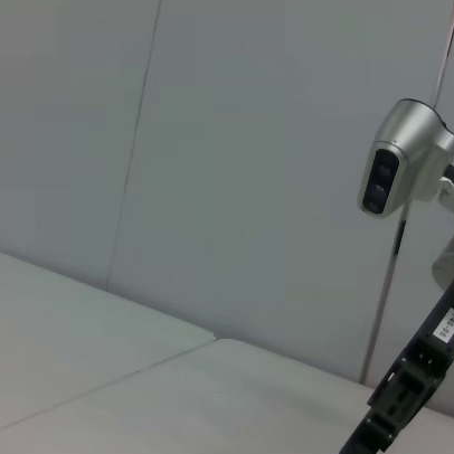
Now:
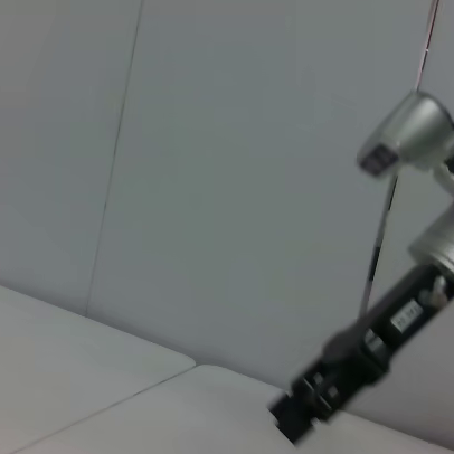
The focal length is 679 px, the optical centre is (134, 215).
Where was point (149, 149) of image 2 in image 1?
[170, 123]
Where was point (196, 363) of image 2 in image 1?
[215, 338]
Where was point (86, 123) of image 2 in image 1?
[107, 98]
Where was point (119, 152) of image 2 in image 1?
[139, 127]
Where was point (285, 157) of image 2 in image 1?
[308, 130]
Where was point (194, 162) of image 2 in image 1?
[215, 136]
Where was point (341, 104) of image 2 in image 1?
[366, 76]
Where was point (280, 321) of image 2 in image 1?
[300, 297]
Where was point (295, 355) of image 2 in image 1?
[316, 330]
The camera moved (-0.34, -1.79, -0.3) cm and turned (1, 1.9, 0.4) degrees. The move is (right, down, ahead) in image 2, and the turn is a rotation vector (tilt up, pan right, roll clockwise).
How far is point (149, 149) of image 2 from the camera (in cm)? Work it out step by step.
Same point in image 1: (170, 123)
Lens distortion: small
With the camera's turn undone = (170, 123) rotated by (-1, -1.9, -0.4) degrees = (147, 135)
Disparity in y = 135 - 149 = -14 px
Pixels from centre = 135 - 215 = -80 px
Depth = (focal length * move down - pixels from centre * move ahead) / disparity = (679 * (-1.79) - (-80) * (-0.3)) / (-14) = (-1215.41 - 24) / (-14) = -1239.41 / (-14) = 88.5 cm
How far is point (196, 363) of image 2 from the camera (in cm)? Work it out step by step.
Same point in image 1: (215, 338)
Lens distortion: small
With the camera's turn undone = (215, 338) rotated by (-1, -1.9, -0.4) degrees = (193, 349)
Disparity in y = 349 - 363 = -14 px
Pixels from centre = 349 - 215 = 134 px
Depth = (focal length * move down - pixels from centre * move ahead) / disparity = (679 * (-1.79) - 134 * (-0.3)) / (-14) = (-1215.41 - (-40.2)) / (-14) = -1175.21 / (-14) = 83.9 cm
